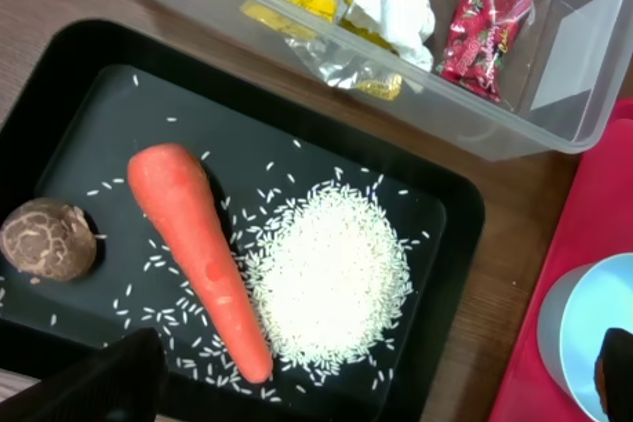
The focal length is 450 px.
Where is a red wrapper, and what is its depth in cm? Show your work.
Pixel: (487, 19)
Endpoints: (456, 8), (517, 31)
Apparent span = sqrt((517 - 456)^2 + (31 - 8)^2) = 65 px
Actual span: about 4.9 cm
Distance from the camera = focal length * actual span / apparent span = 450 * 4.9 / 65 = 33.9 cm
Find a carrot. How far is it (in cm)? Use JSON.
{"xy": [199, 254], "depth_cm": 25.3}
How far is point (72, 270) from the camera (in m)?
0.24
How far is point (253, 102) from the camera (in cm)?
28.5
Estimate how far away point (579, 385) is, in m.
0.33
